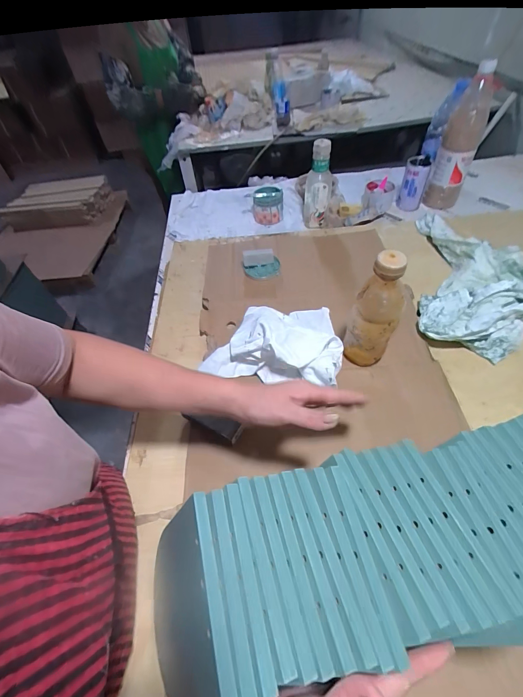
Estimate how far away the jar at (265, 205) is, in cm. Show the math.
Edges: (267, 186), (267, 225)
Real size ≈ 11.3 cm
Size in the image = 225 − 186 = 39 px
Focal length ≈ 310 px
Distance = focal length × real size / size in the image = 310 × 11.3 / 39 = 89.8 cm
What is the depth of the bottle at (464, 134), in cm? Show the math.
Edges: (491, 59), (434, 208)
Real size ≈ 39.6 cm
Size in the image = √((491 − 434)² + (208 − 59)²) = 160 px
Distance = focal length × real size / size in the image = 310 × 39.6 / 160 = 76.7 cm
